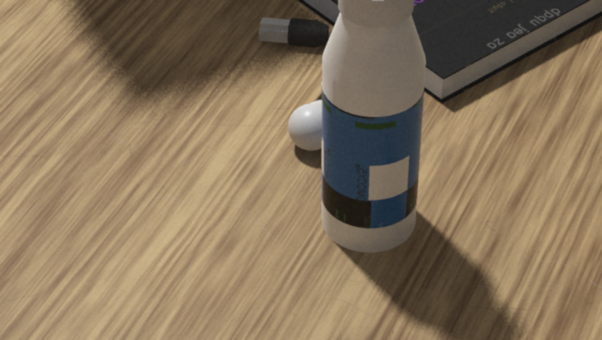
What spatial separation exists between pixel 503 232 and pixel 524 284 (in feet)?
0.106

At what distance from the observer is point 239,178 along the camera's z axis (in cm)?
67.0

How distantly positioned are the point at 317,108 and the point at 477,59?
91 mm

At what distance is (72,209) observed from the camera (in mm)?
655

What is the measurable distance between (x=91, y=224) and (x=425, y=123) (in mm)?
169

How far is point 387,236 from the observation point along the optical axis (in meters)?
0.629

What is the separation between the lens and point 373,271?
0.625m

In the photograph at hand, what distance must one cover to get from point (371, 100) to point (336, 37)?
0.029 m

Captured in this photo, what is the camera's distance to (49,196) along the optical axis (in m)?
0.662

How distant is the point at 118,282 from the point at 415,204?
0.441 feet

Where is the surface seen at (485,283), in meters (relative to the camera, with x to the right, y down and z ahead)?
(0.079, 0.049, 0.619)

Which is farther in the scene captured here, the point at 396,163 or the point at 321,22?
the point at 321,22

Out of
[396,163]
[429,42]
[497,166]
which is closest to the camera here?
[396,163]

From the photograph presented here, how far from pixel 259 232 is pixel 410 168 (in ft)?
0.257

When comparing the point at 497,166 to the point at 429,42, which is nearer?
the point at 497,166

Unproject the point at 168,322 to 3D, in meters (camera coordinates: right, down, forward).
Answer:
(-0.056, 0.064, 0.604)

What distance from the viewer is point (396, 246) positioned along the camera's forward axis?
0.636 meters

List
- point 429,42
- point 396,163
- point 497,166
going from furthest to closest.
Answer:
point 429,42 → point 497,166 → point 396,163

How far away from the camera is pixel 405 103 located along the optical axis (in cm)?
58.1

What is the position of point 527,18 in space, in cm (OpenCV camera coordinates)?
(11.5, -7.7, 73.4)

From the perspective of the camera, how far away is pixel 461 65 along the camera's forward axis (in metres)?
0.706

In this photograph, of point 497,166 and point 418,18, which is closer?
point 497,166

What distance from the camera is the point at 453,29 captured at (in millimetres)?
728
